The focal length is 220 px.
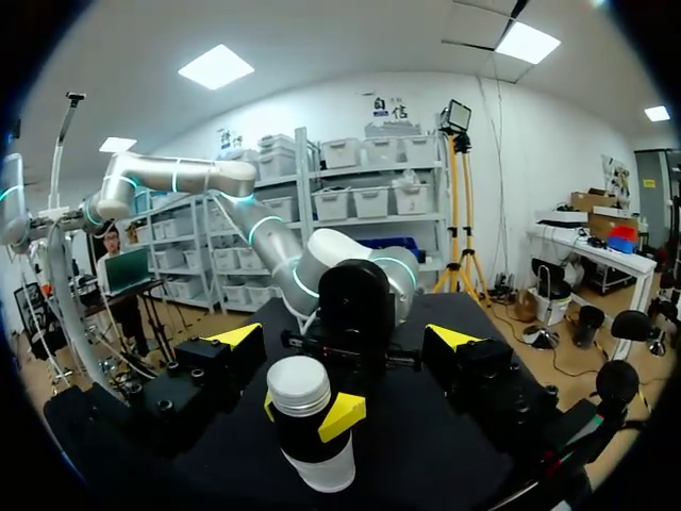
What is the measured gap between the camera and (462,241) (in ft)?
6.61

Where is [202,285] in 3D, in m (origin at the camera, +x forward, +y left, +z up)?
(2.499, 1.878, -0.454)

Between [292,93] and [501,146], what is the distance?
2.44 meters

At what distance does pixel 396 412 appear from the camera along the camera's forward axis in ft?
0.89

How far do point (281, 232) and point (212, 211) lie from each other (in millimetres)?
2097

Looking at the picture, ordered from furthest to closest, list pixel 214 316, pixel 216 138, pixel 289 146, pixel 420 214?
pixel 216 138 → pixel 214 316 → pixel 289 146 → pixel 420 214

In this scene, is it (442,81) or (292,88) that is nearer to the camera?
(442,81)

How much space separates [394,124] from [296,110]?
112.3cm

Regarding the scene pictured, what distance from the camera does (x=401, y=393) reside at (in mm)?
309

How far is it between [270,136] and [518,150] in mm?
2565

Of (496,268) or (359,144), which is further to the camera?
(496,268)

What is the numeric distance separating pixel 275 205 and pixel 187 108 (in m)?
2.09

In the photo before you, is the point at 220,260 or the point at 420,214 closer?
the point at 420,214

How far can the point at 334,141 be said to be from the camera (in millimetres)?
1631

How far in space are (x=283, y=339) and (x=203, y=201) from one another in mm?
2399

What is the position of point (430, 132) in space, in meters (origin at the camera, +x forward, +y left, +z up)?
(1.937, -0.861, 1.205)

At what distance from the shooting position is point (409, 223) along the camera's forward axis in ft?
7.03

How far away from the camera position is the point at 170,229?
2.21 metres

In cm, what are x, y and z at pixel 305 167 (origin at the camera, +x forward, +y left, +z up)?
(174.5, 32.7, 68.9)

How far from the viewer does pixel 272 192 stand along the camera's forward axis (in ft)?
7.25

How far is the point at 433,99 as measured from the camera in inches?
72.78

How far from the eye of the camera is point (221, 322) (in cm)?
197.7

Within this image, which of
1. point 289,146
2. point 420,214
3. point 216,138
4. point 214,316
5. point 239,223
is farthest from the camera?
point 216,138
